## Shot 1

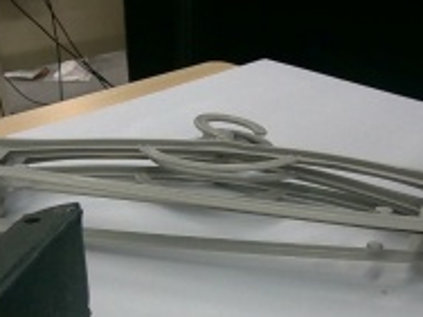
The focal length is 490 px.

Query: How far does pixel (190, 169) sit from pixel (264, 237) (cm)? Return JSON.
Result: {"answer_cm": 7.2}
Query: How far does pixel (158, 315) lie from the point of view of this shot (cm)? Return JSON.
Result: {"answer_cm": 26.3}
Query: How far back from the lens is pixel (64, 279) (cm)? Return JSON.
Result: {"answer_cm": 8.4}
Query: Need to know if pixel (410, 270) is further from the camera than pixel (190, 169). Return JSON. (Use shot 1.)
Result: {"answer": false}
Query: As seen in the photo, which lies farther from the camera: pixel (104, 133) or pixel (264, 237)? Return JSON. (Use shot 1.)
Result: {"answer": "pixel (104, 133)"}
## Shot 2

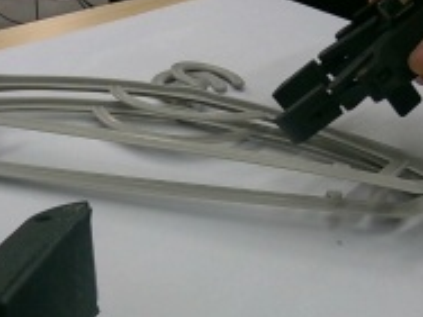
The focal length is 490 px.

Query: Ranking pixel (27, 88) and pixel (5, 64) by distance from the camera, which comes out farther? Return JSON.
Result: {"answer": "pixel (5, 64)"}
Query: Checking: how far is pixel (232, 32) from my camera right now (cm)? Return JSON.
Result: {"answer_cm": 53.2}
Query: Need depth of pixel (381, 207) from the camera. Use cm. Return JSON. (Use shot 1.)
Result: {"answer_cm": 34.2}
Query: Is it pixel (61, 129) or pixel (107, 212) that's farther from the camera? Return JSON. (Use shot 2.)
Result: {"answer": "pixel (61, 129)"}
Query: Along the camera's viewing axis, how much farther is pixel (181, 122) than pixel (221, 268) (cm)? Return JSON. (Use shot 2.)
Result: {"answer_cm": 11.3}
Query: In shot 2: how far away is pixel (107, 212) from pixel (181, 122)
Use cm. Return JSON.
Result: {"answer_cm": 10.9}
